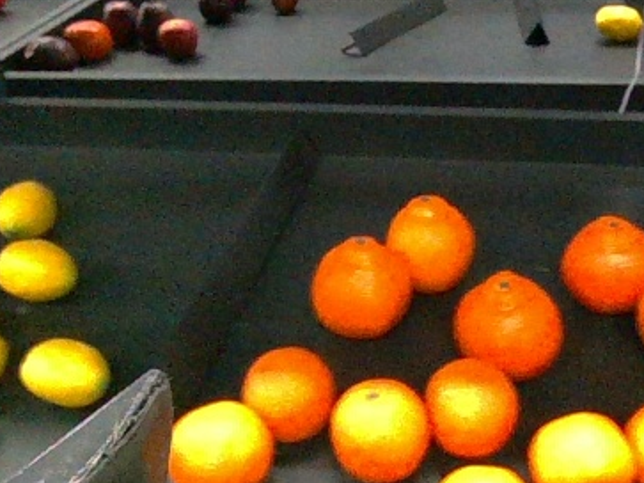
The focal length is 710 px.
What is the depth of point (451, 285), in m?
0.74
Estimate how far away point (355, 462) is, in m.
0.52
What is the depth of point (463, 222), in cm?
74.6
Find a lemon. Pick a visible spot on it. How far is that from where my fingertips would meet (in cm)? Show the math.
Where the fingertips would meet: pixel (458, 401), depth ~ 10.0 cm
Lemon: pixel (66, 372), depth ~ 58.8 cm
Ahead = object depth - fingertip depth = 58.8 - 10.0 = 48.8 cm
Right of the fingertips ~ -28.9 cm
Down from the fingertips ~ 8.5 cm
Total distance = sqrt(ahead**2 + right**2 + down**2) = sqrt(48.8**2 + (-28.9)**2 + 8.5**2) = 57.3 cm
